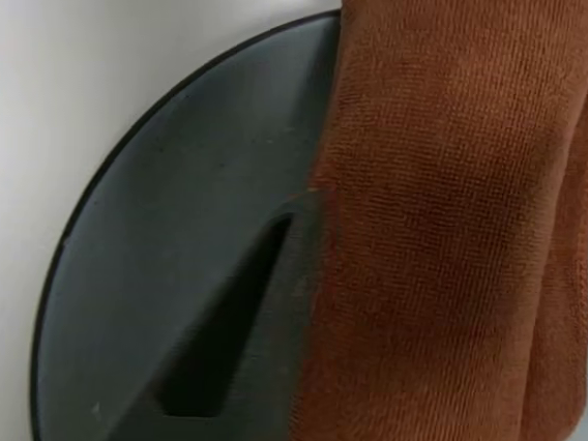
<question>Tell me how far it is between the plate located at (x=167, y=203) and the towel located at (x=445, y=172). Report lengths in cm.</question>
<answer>8.9 cm.</answer>
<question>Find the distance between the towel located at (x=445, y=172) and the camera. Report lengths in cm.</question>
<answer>17.5 cm.</answer>
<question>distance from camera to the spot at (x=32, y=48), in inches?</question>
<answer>9.6 in.</answer>
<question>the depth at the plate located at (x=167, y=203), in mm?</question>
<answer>219 mm.</answer>
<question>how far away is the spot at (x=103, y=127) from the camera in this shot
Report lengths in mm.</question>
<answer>240 mm.</answer>
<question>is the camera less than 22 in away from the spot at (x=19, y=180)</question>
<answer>Yes.</answer>
